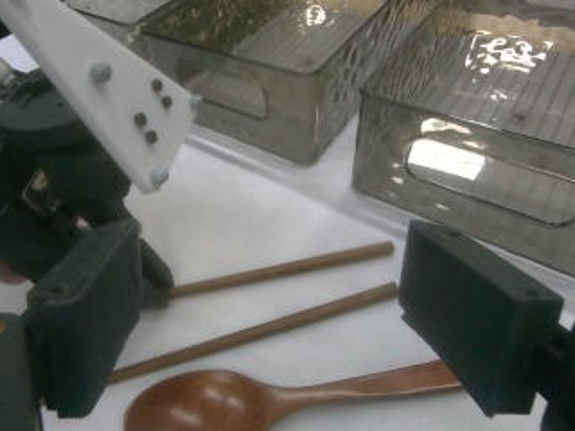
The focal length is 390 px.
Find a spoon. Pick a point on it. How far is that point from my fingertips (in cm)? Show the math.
Where the fingertips would meet: pixel (265, 238), depth ≈ 11.2 cm
Spoon: pixel (202, 399), depth ≈ 17.8 cm
Ahead = object depth - fingertip depth = 17.8 - 11.2 = 6.6 cm
Right of the fingertips ≈ -2.4 cm
Down from the fingertips ≈ 7.7 cm
Straight-line distance = sqrt(ahead^2 + right^2 + down^2) = sqrt(6.6^2 + (-2.4)^2 + 7.7^2) = 10.4 cm
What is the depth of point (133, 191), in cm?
29.6
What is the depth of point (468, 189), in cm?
25.7
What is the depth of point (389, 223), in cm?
24.9
